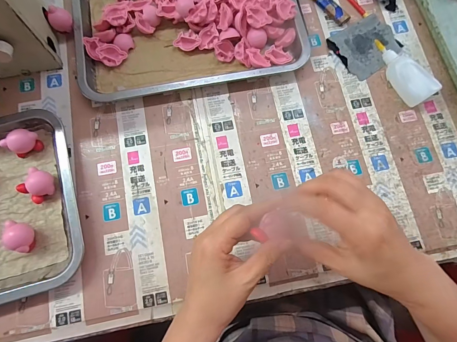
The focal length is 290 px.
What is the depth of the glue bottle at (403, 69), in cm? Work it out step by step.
Edges: (374, 40), (431, 96)
Real span ≈ 10.9 cm
Span in pixels = √((431 - 374)² + (96 - 40)²) = 80 px
Depth = focal length × real span / span in pixels = 290 × 10.9 / 80 = 39.5 cm
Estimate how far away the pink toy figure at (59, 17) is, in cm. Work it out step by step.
Edges: (59, 7), (59, 33)
Real span ≈ 3.6 cm
Span in pixels = 33 - 7 = 26 px
Depth = focal length × real span / span in pixels = 290 × 3.6 / 26 = 40.2 cm
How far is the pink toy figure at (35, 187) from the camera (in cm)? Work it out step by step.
Edges: (27, 174), (54, 192)
Real span ≈ 3.9 cm
Span in pixels = √((54 - 27)² + (192 - 174)²) = 32 px
Depth = focal length × real span / span in pixels = 290 × 3.9 / 32 = 35.3 cm
